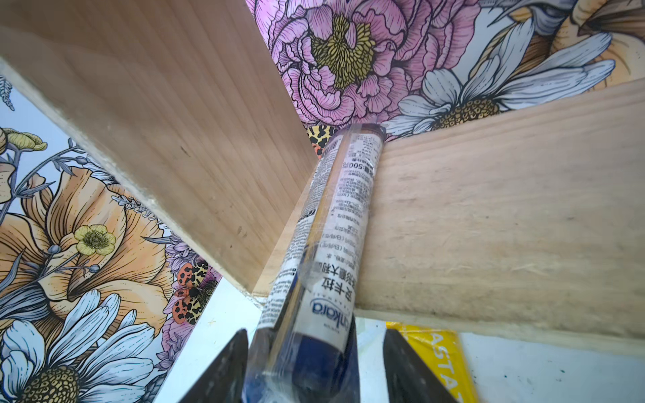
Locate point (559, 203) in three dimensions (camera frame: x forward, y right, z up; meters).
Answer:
(0.139, 0.151, 0.006)

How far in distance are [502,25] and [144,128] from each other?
16.46 inches

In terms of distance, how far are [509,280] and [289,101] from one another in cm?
26.4

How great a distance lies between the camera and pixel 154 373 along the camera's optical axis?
1.641ft

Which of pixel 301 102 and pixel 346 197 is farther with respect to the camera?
pixel 301 102

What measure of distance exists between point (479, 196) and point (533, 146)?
0.207ft

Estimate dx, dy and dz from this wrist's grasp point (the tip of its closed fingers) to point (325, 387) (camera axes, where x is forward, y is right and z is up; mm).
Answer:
(9, 5, -24)

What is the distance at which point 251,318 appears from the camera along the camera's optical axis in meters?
0.468

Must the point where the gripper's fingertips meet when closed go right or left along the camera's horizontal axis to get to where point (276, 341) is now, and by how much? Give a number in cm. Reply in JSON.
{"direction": "left", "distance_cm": 2.0}

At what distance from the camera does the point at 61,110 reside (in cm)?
11.1

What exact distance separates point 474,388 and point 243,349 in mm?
303

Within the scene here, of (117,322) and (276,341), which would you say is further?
(117,322)

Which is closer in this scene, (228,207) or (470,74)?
(228,207)

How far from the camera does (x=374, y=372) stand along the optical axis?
0.309 m

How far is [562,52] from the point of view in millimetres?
294

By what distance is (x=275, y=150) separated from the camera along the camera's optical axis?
247mm

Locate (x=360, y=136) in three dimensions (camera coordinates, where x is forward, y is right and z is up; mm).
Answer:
(249, 48, 79)

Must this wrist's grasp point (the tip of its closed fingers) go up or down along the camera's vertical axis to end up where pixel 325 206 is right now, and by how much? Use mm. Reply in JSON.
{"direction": "up", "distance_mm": 55}

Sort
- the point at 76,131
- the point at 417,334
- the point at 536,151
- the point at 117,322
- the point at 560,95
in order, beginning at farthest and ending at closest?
the point at 117,322 > the point at 560,95 > the point at 417,334 > the point at 536,151 > the point at 76,131

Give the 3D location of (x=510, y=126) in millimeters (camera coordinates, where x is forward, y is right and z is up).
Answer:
(204, 175, 74)

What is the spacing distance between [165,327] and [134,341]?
2.46 inches

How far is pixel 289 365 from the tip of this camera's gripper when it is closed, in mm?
23

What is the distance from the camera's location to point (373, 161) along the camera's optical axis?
22.5cm

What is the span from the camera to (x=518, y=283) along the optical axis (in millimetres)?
120

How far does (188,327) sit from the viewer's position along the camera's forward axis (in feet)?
1.904

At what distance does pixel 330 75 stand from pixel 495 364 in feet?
1.443

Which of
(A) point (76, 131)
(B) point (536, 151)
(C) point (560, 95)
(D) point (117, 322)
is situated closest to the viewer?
(A) point (76, 131)
